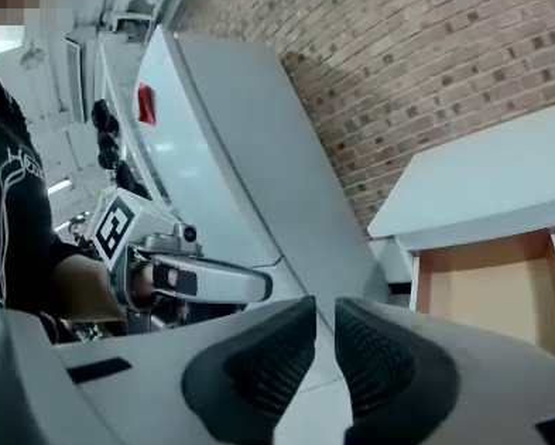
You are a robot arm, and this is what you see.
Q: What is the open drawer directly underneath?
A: The white top of the furniture
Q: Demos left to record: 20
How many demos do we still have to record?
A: 20 demos
Q: What distance separates the drawer at x=489, y=290 from point x=480, y=283 in centimetres? Answer in a sentence.
A: It's about 2.7 centimeters.
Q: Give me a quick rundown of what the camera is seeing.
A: Two black gripper fingertips are at the bottom of a tilted indoor view, with a tall pale fridge-like cabinet in the middle and a brick wall behind it. On the right is a white piece of furniture with an open, wood-coloured drawer. On the left, a person in a black top holds a handheld device with a black-and-white marker on it.
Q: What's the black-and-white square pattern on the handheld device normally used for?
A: Visual tracking or pose estimation
Q: Give me the range from the camera to point x=348, y=212. Use centimetres. Answer in a sentence.
A: I'd say 102.8 centimeters.
Q: Please tell me the depth of the drawer at x=489, y=290 as seen from the camera. Use centimetres. Answer in a sentence.
A: That's 33.1 centimeters.
